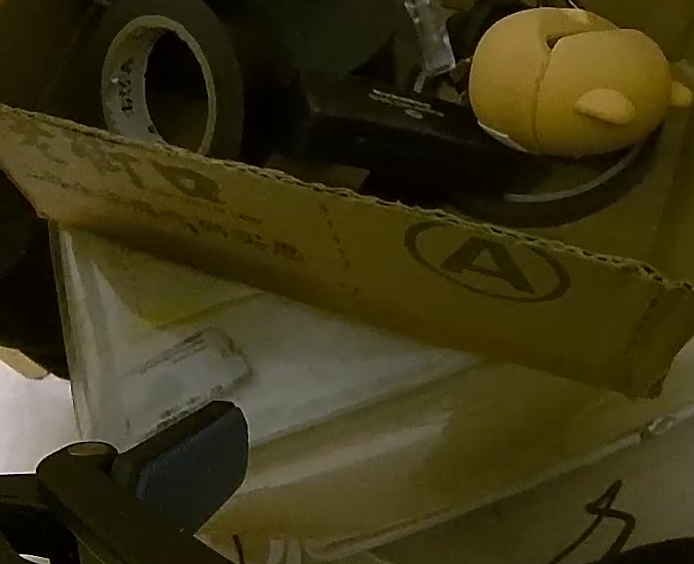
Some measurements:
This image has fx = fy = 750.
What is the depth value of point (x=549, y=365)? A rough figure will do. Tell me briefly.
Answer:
About 8 inches from the camera.
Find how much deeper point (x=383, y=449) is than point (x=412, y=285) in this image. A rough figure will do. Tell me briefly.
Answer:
Point (x=383, y=449) sits 2 inches further back.
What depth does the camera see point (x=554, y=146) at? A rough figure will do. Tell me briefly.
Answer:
8 inches.
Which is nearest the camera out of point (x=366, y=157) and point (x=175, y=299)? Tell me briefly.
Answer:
It's point (x=366, y=157).
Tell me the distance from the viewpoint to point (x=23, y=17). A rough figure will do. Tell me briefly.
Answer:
Approximately 9 inches.
